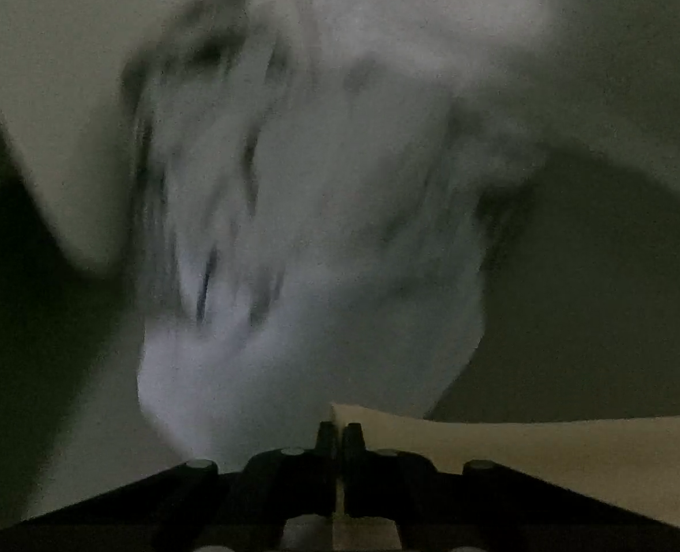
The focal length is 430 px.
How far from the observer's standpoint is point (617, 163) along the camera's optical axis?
417 millimetres

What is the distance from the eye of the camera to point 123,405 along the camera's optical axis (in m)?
0.23

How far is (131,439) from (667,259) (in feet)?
1.39

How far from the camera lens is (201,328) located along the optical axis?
0.810ft

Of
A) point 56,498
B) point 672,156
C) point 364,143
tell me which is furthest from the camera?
point 672,156

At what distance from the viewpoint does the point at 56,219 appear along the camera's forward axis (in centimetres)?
27.4

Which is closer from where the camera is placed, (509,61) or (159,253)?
(159,253)

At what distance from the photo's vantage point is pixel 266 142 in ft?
0.85

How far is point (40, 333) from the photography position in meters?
0.27

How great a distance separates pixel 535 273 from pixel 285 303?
0.575 ft

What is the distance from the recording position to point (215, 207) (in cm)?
24.3

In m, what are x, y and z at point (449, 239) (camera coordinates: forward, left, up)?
(0.275, -0.070, 0.024)

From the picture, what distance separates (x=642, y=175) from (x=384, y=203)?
359 millimetres

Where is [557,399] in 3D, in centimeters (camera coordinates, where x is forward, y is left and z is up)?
(21.5, -12.3, -6.6)

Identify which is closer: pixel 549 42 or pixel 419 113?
pixel 419 113

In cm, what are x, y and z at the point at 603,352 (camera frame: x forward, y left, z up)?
(23.5, -16.6, -4.3)

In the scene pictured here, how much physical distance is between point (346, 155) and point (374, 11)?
286 mm

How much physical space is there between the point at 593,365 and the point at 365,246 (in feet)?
0.52

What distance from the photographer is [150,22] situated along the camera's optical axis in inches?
11.53

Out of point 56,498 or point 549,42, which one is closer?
point 56,498

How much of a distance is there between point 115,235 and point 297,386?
194 mm

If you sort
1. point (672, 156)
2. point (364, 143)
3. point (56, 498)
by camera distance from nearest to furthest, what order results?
point (56, 498) < point (364, 143) < point (672, 156)

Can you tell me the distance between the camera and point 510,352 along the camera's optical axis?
0.791 feet
